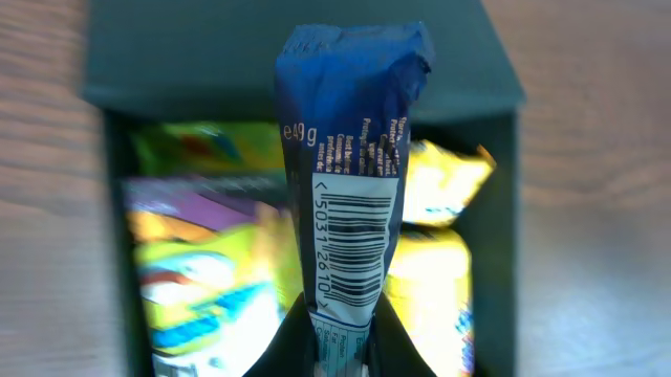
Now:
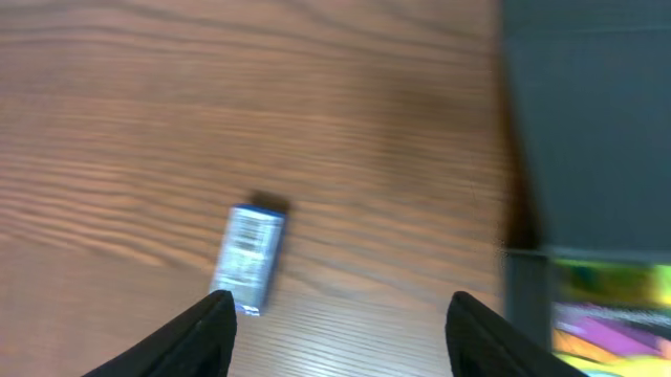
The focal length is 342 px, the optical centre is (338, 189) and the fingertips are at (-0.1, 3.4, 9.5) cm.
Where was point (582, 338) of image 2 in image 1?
[177, 218]
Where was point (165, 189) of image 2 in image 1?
out of view
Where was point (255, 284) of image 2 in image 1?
out of view
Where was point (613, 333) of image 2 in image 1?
[211, 206]
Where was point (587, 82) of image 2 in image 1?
out of view
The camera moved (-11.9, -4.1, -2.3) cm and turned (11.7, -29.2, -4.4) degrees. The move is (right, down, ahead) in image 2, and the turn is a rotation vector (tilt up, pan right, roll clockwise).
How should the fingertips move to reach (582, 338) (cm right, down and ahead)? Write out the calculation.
In image 1: (177, 218)
Lens distortion: small
Without the rotation = (177, 218) rotated by (-11.7, 29.2, 4.4) degrees = (356, 280)
Disparity in x = 356 - 582 = -226 px
Pixels from centre = 356 - 338 = 18 px
Depth = (focal length * move right - pixels from centre * move ahead) / disparity = (342 * (-11.9) - 18 * (-2.3)) / (-226) = (-4069.8 - (-41.4)) / (-226) = -4028.4 / (-226) = 17.8 cm
Right of the camera ≈ 12.9 cm
Down from the camera ≈ 7.9 cm
Offset = (right, down, depth) - fingertips = (12.9, 7.9, 17.8) - (-0.1, 3.4, 9.5) = (13.0, 4.5, 8.3) cm
Is that point where the fingertips would close? no
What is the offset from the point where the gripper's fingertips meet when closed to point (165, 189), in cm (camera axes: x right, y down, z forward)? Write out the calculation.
In image 1: out of view, so can't triangulate
Depth by eye ≈ 29.5 cm
Right of the camera ≈ -15.1 cm
Down from the camera ≈ 0.0 cm
Offset = (right, down, depth) - fingertips = (-15.1, 0.0, 29.5) - (-0.1, 3.4, 9.5) = (-15.0, -3.4, 20.0) cm
Is that point where the fingertips would close? no
